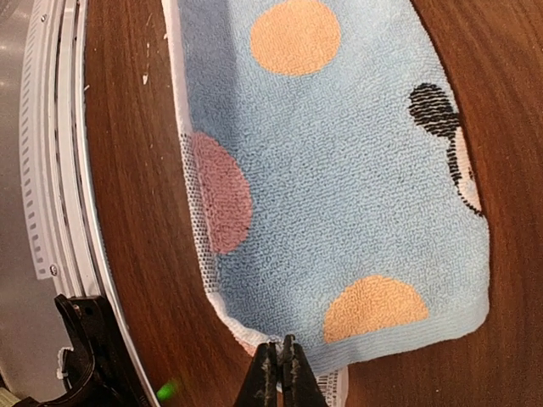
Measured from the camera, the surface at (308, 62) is 118 millimeters away.
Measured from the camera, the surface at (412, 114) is 107 millimeters away.
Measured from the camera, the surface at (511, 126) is 98 millimeters away.
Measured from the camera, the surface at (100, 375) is 179 millimeters away.
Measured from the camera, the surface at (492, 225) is 103 millimeters away.
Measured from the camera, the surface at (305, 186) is 120 millimeters away.
